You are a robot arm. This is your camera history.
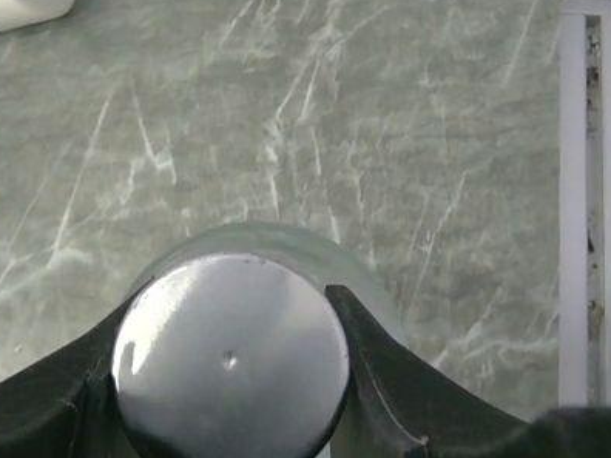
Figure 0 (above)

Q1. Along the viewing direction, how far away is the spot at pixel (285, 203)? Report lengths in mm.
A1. 346 millimetres.

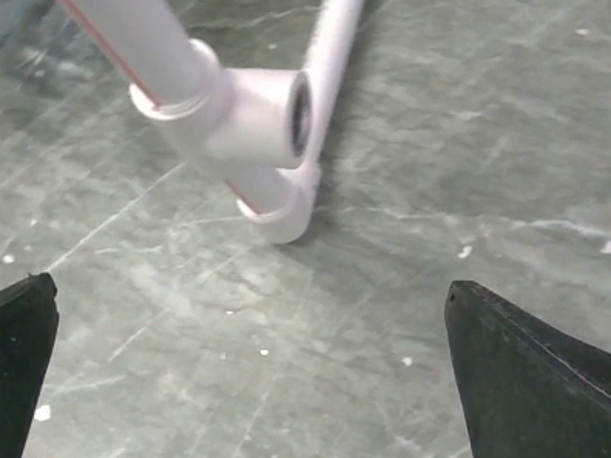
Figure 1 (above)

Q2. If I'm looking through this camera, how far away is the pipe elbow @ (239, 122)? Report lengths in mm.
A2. 243 millimetres.

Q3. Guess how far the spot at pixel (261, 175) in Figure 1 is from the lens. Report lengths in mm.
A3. 311 millimetres.

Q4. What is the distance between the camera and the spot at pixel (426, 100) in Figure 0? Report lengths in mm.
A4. 354 millimetres.

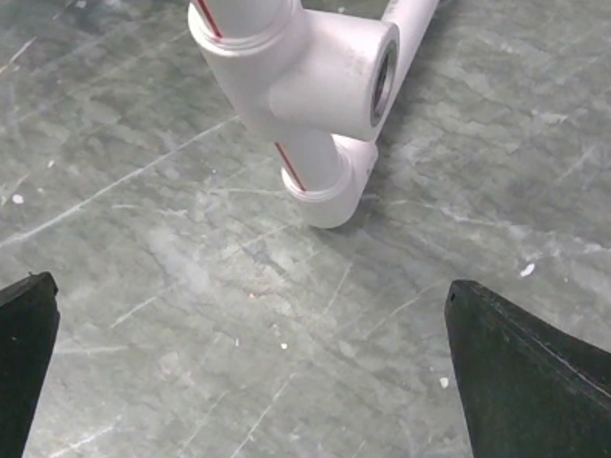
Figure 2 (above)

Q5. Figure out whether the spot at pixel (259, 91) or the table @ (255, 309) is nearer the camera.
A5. The spot at pixel (259, 91).

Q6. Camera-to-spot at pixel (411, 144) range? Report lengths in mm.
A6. 362 millimetres.

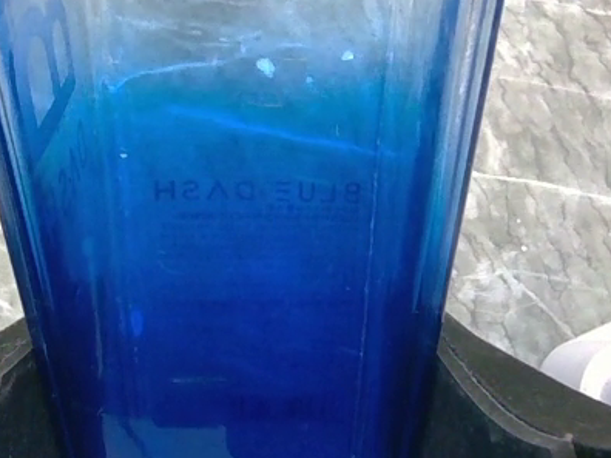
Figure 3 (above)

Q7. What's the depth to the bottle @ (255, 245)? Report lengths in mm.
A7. 86 millimetres.

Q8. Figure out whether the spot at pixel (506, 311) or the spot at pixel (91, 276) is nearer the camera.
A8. The spot at pixel (91, 276).

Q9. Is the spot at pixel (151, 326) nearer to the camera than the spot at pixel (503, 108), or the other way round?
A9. The spot at pixel (151, 326).

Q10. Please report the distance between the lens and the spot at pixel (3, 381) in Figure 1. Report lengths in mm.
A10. 120 millimetres.

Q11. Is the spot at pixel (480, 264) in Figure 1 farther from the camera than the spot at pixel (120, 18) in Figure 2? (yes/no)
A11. No.

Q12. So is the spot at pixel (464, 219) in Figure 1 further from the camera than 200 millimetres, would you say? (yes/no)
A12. Yes.

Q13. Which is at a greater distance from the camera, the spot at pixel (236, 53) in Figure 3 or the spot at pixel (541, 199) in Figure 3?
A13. The spot at pixel (541, 199) in Figure 3.

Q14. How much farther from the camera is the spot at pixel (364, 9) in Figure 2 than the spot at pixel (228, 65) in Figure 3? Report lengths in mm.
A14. 322 millimetres.

